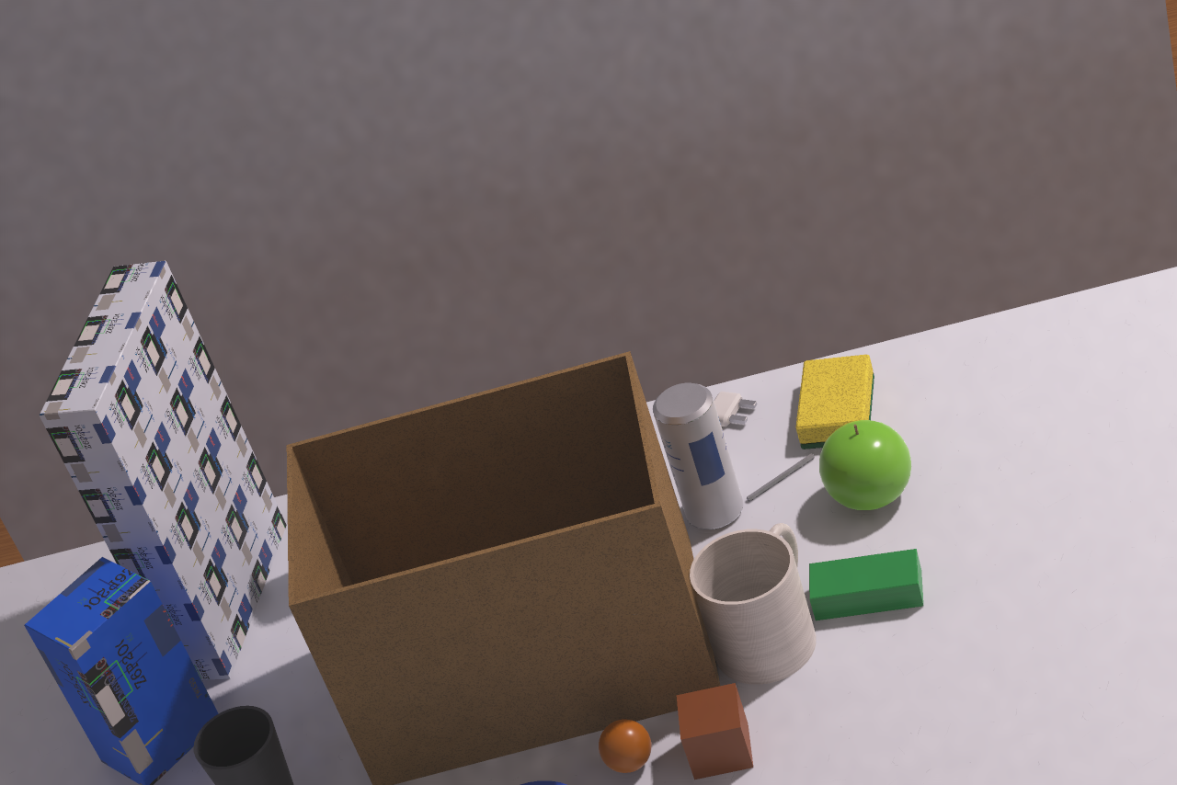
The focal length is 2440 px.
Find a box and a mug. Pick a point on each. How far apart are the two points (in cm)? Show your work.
Box: pixel (865, 585), depth: about 202.9 cm
Mug: pixel (762, 622), depth: about 196.8 cm
Difference across the image: about 9.4 cm
Depth difference = 202.9 - 196.8 = 6.1 cm
Total distance = sqrt(difference across the image^2 + depth difference^2) = sqrt(9.4^2 + 6.1^2) = 11.2 cm
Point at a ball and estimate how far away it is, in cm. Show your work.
Pixel: (624, 745)
Edges: (599, 746), (651, 746)
Apparent size = 651 - 599 = 52 px
Real size: about 4.2 cm
Distance from the camera = focal length * real size / apparent size = 2440 * 4.2 / 52 = 197.1 cm
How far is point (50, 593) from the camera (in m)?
2.340
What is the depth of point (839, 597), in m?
2.031
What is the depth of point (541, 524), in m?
2.133
